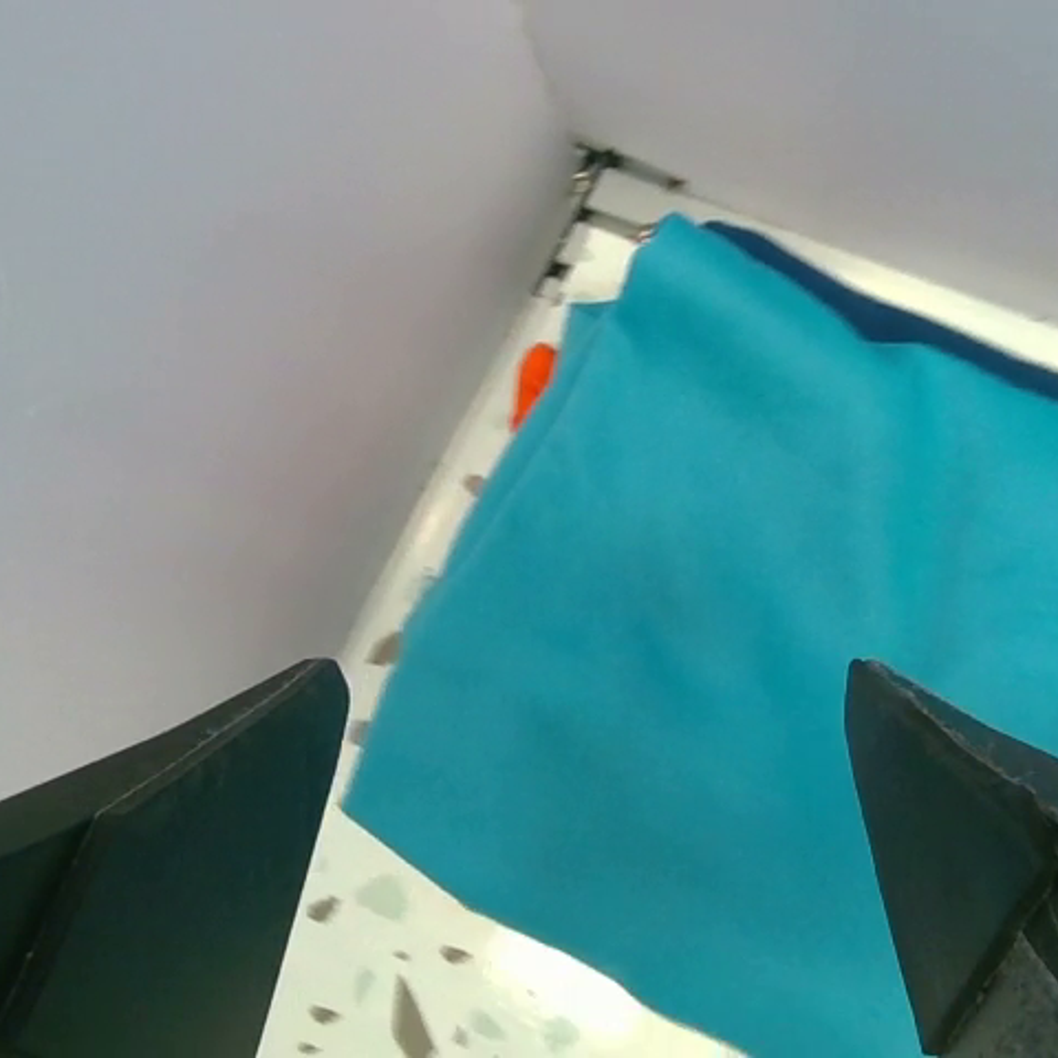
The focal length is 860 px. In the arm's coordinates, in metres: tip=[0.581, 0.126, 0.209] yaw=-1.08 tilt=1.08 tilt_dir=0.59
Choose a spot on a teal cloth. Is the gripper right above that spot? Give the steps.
Teal cloth: at (748, 497)
Spot straight below the gripper: (680, 704)
Offset right in the image: about 0.022 m
Offset up in the image: about 0.065 m
Image right, in the arm's axes = (cos(yaw), sin(yaw)) = (cos(-1.08), sin(-1.08)) = (0.471, -0.882)
Image up, in the arm's axes = (-sin(yaw), cos(yaw)) = (0.882, 0.471)
Move = offset right * image right + offset up * image up = 0.022 * (0.471, -0.882) + 0.065 * (0.882, 0.471) = (0.068, 0.011) m
Goal = tip + move = (0.581, 0.126) + (0.068, 0.011) = (0.649, 0.137) m
Distance to move = sqrt(0.068^2 + 0.011^2) = 0.069 m
Lined up (within 0.02 m)? 0.069 >= 0.02, so no
